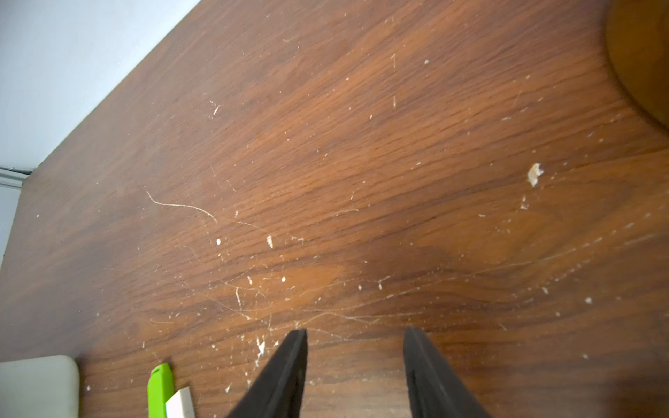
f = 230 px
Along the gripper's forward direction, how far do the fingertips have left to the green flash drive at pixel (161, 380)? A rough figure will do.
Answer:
2 in
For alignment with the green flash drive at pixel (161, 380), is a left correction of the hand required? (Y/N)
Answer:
Y
